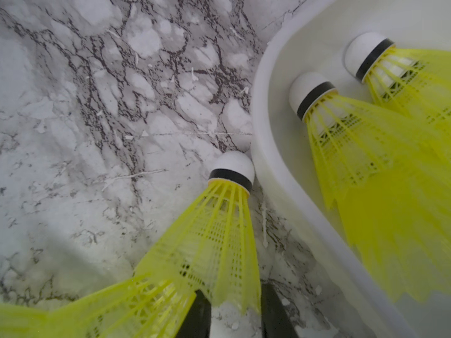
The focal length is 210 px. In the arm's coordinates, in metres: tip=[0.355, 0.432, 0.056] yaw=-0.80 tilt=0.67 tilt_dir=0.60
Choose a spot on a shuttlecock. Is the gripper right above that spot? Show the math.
Shuttlecock: pixel (424, 245)
Where the gripper would land: (228, 279)
Error right in the image ~ 0.087 m
Error up in the image ~ 0.022 m
Image right, in the arm's axes = (cos(yaw), sin(yaw)) = (cos(-0.80), sin(-0.80)) = (0.697, -0.717)
Image up, in the arm's axes = (-sin(yaw), cos(yaw)) = (0.717, 0.697)
Move = error right * image right + error up * image up = 0.087 * (0.697, -0.717) + 0.022 * (0.717, 0.697) = (0.076, -0.047) m
Goal = tip + move = (0.355, 0.432) + (0.076, -0.047) = (0.431, 0.385) m
Length of the move = sqrt(0.076**2 + (-0.047)**2) = 0.089 m
Lined up (within 0.02 m)? 0.089 >= 0.02, so no
